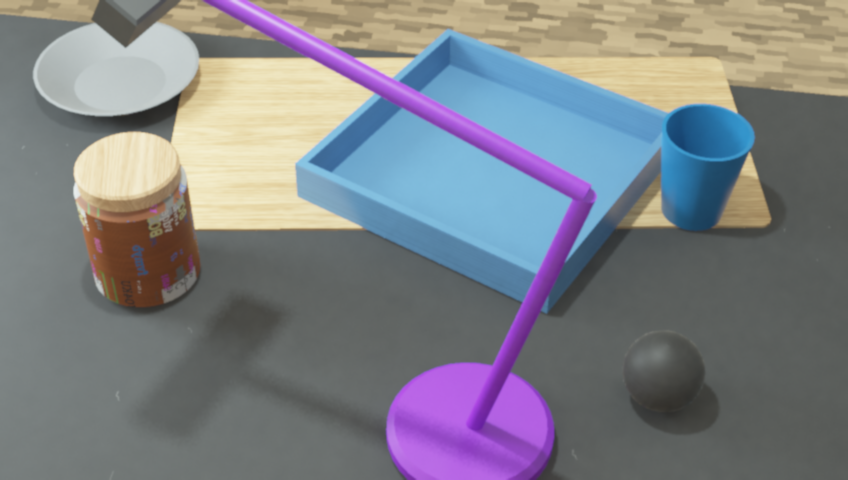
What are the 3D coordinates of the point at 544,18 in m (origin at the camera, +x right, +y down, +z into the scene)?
(0.256, -0.470, 2.694)

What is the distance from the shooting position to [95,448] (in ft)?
2.842

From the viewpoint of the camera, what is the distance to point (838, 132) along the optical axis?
3.684ft

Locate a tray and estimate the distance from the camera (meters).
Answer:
(478, 181), 1.062 meters

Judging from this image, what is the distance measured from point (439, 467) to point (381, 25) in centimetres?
193.2

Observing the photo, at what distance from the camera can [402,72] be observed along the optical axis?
3.660 feet

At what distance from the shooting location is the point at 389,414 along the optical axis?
87.3cm

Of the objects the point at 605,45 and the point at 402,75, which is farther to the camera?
the point at 605,45

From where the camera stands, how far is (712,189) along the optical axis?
986 millimetres

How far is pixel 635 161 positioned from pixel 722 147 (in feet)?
0.279

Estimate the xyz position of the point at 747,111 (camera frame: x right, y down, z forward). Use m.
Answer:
(0.291, -0.116, 1.143)

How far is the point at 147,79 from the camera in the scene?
116.2 cm

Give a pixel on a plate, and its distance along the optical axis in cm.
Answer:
(115, 71), 117.0 cm

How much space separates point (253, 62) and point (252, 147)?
0.125 meters

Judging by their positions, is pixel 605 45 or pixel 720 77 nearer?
pixel 720 77

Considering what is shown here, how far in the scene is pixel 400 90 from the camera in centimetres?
69.6

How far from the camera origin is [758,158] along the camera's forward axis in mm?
1096

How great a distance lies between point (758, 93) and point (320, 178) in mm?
424

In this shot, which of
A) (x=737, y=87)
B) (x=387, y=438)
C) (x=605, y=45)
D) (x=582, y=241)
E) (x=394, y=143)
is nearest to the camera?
(x=387, y=438)
